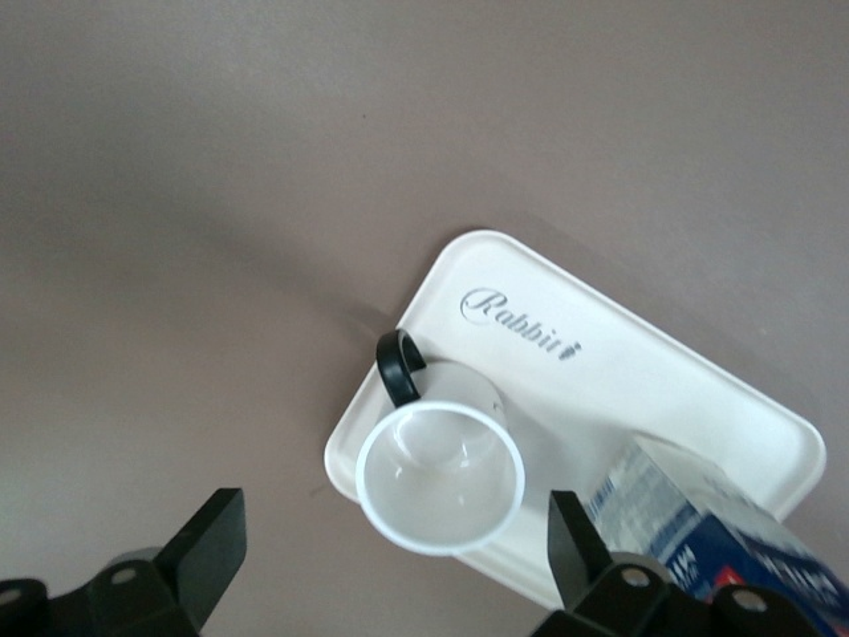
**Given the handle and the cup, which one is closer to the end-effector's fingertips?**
handle

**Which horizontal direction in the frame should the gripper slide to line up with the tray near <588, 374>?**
right

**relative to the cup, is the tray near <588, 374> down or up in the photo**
up

